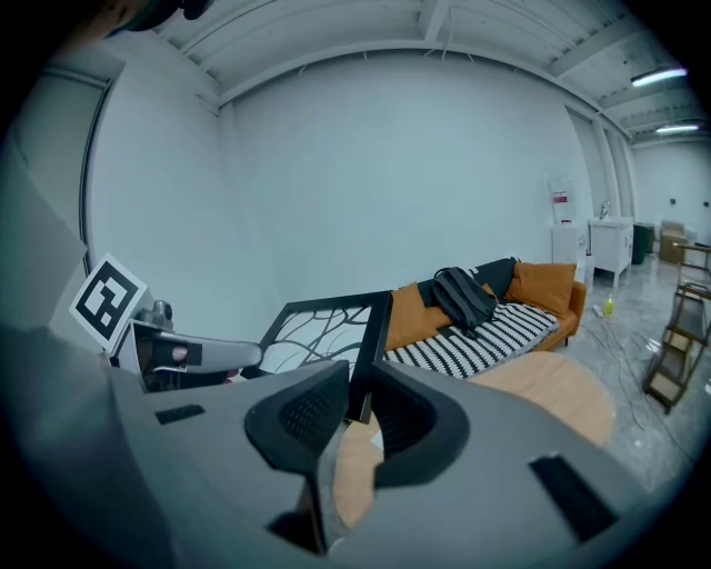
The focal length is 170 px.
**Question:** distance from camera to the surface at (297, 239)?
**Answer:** 1.210m

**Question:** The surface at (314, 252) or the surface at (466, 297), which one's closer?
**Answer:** the surface at (466, 297)

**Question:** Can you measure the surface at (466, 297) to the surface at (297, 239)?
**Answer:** 1.286m

